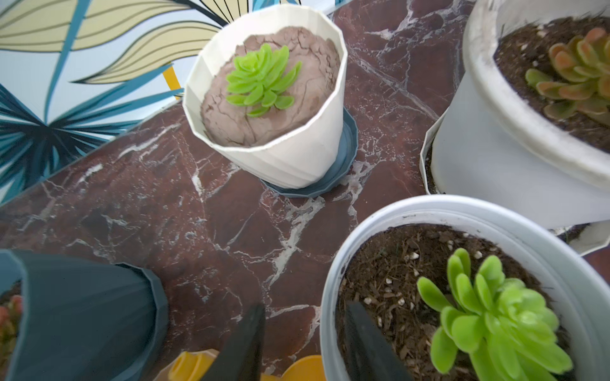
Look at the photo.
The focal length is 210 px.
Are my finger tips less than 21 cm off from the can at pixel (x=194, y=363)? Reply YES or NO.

YES

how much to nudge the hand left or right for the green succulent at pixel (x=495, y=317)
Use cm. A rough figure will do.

9 to the right

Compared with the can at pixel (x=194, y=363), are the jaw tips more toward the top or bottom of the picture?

top

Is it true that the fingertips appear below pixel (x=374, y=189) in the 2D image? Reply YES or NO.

YES

